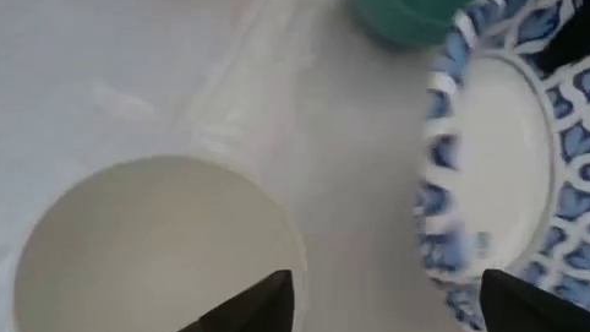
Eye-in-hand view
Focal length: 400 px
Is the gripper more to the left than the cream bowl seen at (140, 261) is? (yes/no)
no
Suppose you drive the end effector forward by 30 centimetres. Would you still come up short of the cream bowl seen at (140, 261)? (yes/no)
no
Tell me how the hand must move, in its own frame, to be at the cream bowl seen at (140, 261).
left 16.3 centimetres, down 6.9 centimetres and forward 15.9 centimetres
